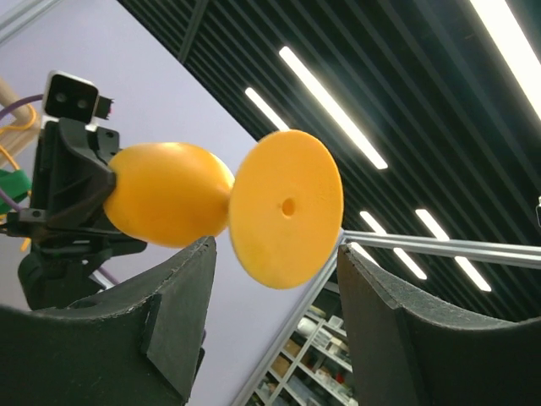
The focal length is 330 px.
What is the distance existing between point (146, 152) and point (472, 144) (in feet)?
7.125

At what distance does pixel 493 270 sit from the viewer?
294.1cm

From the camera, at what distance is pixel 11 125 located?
1.971ft

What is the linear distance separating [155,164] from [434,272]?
12.960 ft

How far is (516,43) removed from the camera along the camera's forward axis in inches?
53.37

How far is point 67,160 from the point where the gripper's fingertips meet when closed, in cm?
22.1

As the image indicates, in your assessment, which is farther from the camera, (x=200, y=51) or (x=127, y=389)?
(x=200, y=51)

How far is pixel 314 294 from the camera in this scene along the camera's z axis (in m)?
1.023

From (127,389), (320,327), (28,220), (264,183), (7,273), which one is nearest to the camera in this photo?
(127,389)

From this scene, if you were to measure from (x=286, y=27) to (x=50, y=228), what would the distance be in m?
2.248

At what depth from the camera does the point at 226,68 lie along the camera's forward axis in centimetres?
289.2

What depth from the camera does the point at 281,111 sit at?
2905 mm

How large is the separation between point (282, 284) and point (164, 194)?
104 mm

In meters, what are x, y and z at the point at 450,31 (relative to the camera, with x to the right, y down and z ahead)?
(0.823, -0.822, 1.538)

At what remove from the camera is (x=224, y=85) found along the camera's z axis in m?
3.148

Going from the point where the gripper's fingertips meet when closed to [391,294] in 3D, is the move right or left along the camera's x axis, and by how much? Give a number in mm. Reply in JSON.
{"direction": "right", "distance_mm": 31}

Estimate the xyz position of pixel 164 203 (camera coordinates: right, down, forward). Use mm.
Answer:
(-71, -2, 211)

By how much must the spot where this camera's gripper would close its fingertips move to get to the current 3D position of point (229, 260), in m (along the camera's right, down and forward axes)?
(-0.129, 0.135, 0.778)

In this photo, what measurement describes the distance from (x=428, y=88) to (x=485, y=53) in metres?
0.325

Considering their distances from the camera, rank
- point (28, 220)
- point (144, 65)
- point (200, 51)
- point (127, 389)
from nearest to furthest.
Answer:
point (127, 389) < point (28, 220) < point (144, 65) < point (200, 51)

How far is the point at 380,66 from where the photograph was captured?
1910 millimetres

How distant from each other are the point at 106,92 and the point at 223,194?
73.7cm

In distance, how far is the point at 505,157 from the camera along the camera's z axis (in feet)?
6.174

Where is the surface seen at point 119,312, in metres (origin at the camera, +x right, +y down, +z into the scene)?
(-0.031, 0.021, 0.064)

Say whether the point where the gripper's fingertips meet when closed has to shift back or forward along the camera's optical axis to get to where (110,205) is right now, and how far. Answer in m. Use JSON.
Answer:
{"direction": "forward", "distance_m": 0.085}

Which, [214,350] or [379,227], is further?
[379,227]
